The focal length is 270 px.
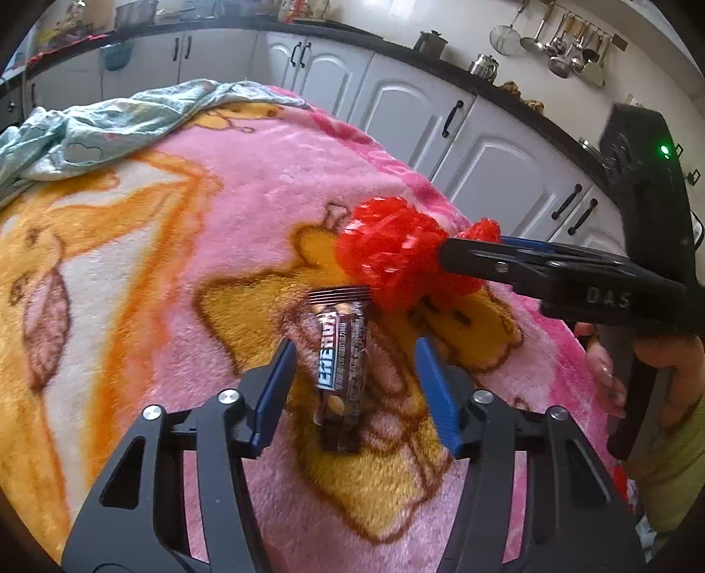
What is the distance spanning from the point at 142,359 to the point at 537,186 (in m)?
0.808

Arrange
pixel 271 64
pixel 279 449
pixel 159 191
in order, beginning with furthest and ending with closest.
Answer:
pixel 271 64 > pixel 159 191 > pixel 279 449

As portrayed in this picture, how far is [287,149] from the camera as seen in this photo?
0.831 ft

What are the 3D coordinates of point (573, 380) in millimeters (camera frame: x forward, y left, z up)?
(177, -207, -94)

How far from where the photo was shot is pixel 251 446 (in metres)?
0.062

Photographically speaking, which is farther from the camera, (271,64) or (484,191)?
(271,64)

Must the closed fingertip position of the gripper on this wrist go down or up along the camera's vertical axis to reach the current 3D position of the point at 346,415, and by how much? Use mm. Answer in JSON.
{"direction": "down", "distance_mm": 26}

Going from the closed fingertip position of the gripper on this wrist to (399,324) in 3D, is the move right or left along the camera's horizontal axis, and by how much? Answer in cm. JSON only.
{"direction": "right", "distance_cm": 2.9}

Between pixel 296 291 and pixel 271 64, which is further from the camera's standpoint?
pixel 271 64

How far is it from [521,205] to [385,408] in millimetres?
726

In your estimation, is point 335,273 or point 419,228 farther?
point 335,273

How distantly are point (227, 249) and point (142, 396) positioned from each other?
0.099 meters

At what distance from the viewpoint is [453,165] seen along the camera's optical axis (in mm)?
716

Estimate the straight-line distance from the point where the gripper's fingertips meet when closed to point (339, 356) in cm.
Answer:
1.1

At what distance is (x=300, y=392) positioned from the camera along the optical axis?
11.6 centimetres

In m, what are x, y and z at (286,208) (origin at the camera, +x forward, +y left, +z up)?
(0.193, 0.049, 0.053)

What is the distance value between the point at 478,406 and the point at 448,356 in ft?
0.290

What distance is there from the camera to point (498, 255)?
112mm

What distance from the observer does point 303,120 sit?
312 mm

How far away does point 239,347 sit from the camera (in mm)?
120

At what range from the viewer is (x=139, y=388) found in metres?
0.087

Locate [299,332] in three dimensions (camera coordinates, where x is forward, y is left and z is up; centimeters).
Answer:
(13.6, 2.7, -2.7)

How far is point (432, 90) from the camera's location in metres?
0.640

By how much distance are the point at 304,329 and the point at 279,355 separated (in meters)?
0.035

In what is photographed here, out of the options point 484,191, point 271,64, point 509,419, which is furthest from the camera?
point 271,64

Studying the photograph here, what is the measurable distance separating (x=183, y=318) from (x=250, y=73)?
161.3cm

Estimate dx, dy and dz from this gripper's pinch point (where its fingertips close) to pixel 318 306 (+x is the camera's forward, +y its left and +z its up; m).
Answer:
(0.019, 0.019, 0.020)
